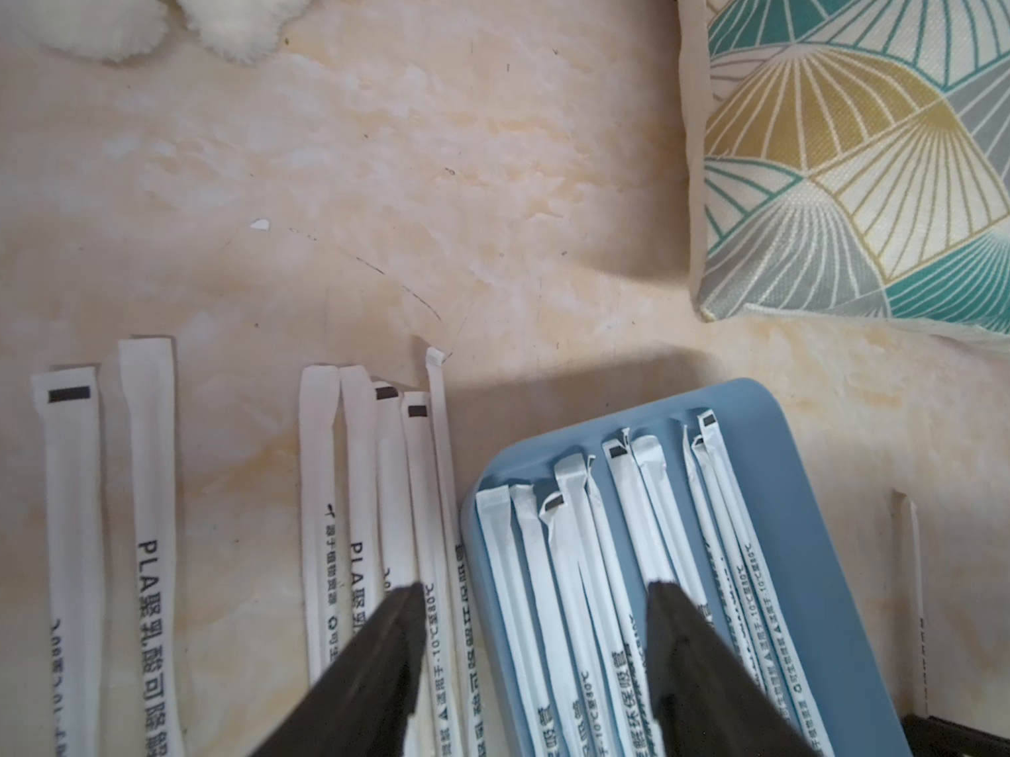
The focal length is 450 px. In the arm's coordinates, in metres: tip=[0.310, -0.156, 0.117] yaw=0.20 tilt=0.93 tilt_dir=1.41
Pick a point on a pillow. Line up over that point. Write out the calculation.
Pillow: pixel (925, 110)
Spot straight below the gripper: (423, 578)
Offset right in the picture ≈ 0.173 m
Offset up in the picture ≈ 0.179 m
Picture right, in the arm's axes = (cos(yaw), sin(yaw)) = (cos(0.20), sin(0.20)) = (0.980, 0.199)
Picture up, in the arm's axes = (-sin(yaw), cos(yaw)) = (-0.199, 0.980)
Move = offset right × picture right + offset up × picture up = 0.173 × (0.980, 0.199) + 0.179 × (-0.199, 0.980) = (0.134, 0.210) m
Target = tip + move = (0.310, -0.156) + (0.134, 0.210) = (0.444, 0.054) m
Length of the move = √(0.134² + 0.210²) = 0.249 m
Lined up before moving (within 0.02 m)? 0.249 ≥ 0.02, so no
